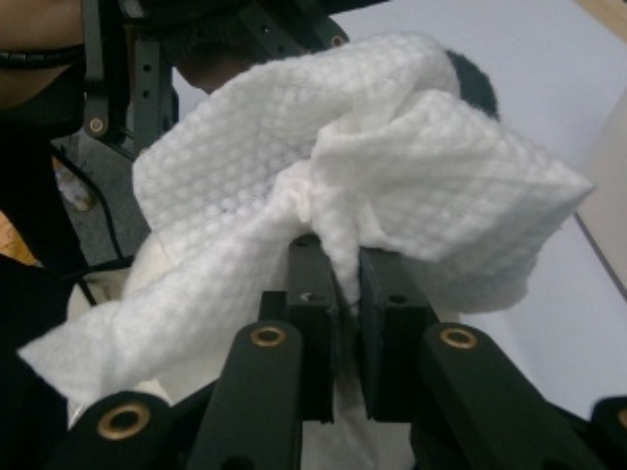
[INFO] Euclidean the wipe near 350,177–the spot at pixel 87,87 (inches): 5
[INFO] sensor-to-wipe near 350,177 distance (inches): 4
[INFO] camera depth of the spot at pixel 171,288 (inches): 4
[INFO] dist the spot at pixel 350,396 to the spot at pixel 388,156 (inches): 2
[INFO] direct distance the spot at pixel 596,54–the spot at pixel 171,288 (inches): 21
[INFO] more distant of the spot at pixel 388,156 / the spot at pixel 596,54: spot at pixel 596,54
